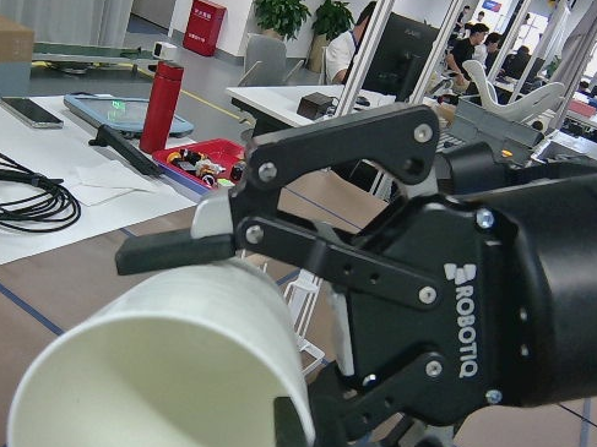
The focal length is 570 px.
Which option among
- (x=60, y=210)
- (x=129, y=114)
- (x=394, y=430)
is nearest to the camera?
(x=394, y=430)

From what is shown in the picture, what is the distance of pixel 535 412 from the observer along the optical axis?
32.24 inches

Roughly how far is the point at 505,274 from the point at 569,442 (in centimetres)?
72.9

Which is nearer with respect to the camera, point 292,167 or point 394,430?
point 292,167

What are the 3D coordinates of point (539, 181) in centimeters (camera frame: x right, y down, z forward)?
(8.2, -1.4, 19.6)

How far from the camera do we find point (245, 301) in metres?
0.165

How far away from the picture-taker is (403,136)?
0.568ft

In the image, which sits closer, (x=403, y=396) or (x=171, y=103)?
(x=403, y=396)

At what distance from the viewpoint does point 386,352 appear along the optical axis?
188 mm

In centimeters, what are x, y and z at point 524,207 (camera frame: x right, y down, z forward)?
(7.1, -0.5, 18.1)

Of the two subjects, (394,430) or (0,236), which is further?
(0,236)

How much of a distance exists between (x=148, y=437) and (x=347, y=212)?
1093mm

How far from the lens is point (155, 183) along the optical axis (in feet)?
4.065

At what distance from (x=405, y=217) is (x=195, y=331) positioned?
0.279 feet

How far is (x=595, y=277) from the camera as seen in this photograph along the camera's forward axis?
0.168m

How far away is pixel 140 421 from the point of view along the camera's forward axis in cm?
18.2

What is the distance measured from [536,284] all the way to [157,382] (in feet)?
0.412

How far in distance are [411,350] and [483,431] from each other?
62.7 centimetres

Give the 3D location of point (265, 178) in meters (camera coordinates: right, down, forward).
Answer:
(-0.010, -0.013, 0.167)

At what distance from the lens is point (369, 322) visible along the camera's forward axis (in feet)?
0.607

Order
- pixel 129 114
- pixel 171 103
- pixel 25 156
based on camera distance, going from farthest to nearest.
pixel 129 114, pixel 171 103, pixel 25 156

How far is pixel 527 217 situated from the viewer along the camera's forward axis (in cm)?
17.8

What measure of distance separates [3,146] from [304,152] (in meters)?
1.156
